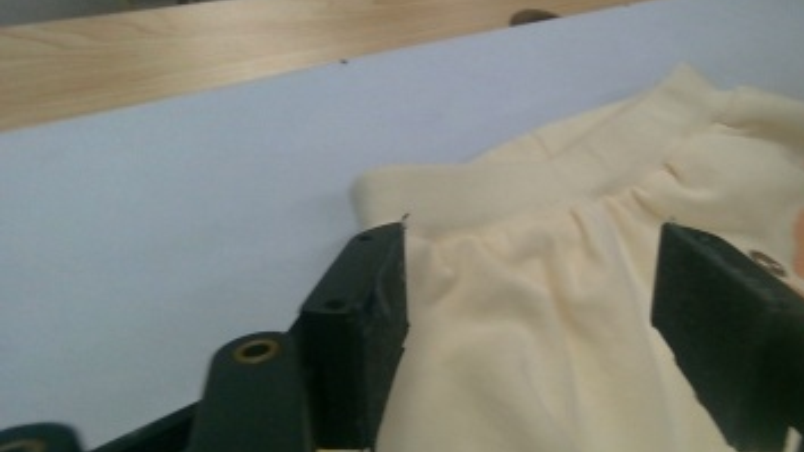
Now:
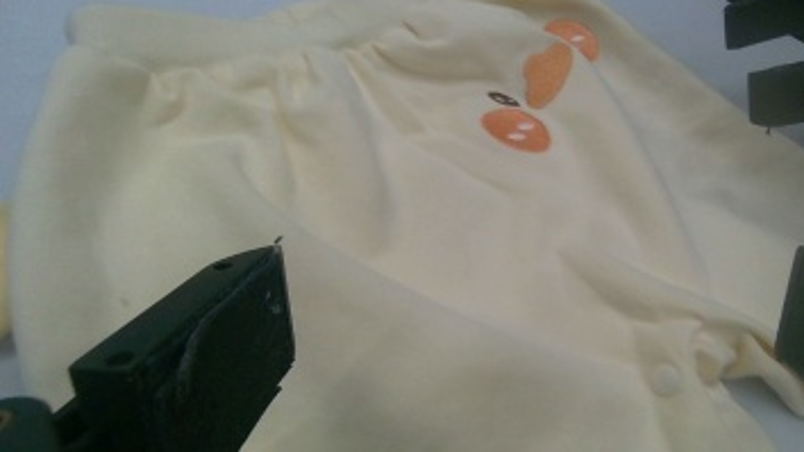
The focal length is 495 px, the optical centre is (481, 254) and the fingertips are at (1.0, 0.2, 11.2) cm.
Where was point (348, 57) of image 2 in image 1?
[608, 207]
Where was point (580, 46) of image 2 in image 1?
out of view
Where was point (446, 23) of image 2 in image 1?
[714, 171]
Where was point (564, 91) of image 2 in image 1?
out of view
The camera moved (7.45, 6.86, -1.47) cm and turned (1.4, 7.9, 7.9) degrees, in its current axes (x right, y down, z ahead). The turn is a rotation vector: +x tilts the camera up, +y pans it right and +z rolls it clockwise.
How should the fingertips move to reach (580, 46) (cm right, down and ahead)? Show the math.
Same point in image 1: out of view, so can't triangulate
Depth ~ 26.3 cm
Right of the camera = (x - centre x) * depth / focal length = (580 - 481) * 26.3 / 495 = 5.3 cm
Down from the camera = (y - centre y) * depth / focal length = (46 - 254) * 26.3 / 495 = -11.1 cm
From the fingertips = (right, down, depth) - fingertips = (5.3, -11.1, 26.3) - (1.0, 0.2, 11.2) = (4.3, -11.3, 15.1) cm
Between the fingers? no
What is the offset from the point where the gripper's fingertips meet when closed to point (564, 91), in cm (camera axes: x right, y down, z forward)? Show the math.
Same point in image 1: out of view, so can't triangulate
Depth ~ 24.1 cm
Right of the camera = (x - centre x) * depth / focal length = (564 - 481) * 24.1 / 495 = 4.0 cm
Down from the camera = (y - centre y) * depth / focal length = (91 - 254) * 24.1 / 495 = -7.9 cm
From the fingertips = (right, down, depth) - fingertips = (4.0, -7.9, 24.1) - (1.0, 0.2, 11.2) = (3.0, -8.1, 12.9) cm
Between the fingers? no
